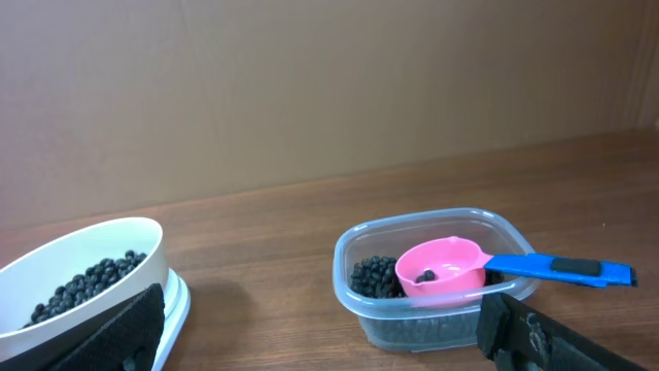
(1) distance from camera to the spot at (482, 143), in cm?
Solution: Approximately 60.5 centimeters.
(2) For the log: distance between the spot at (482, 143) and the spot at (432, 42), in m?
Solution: roughly 0.203 meters
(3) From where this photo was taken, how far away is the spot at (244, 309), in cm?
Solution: Around 36.3 centimeters.
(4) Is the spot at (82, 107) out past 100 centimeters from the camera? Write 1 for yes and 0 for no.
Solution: 0
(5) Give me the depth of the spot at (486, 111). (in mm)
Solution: Around 579 millimeters.
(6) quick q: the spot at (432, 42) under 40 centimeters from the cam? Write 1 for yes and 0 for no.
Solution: 0
